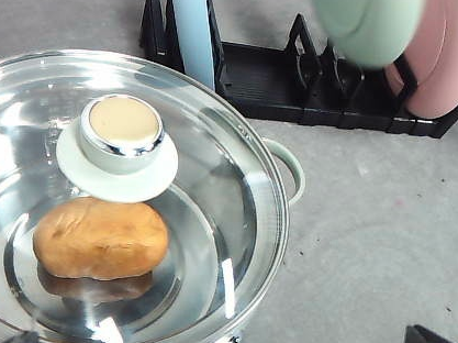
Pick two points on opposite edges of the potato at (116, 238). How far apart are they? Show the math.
Real span: about 9.2 cm
Endpoints: (34, 234), (167, 242)
Apparent span = sqrt((167 - 34)^2 + (242 - 234)^2) = 133 px
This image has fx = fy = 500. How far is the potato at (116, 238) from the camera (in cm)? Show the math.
Depth = focal length * real span / apparent span = 500 * 9.2 / 133 = 34.6 cm
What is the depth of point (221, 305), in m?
0.312
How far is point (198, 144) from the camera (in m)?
0.407
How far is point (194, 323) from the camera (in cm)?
30.1
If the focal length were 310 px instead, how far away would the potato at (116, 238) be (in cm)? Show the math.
Depth = focal length * real span / apparent span = 310 * 9.2 / 133 = 21.4 cm
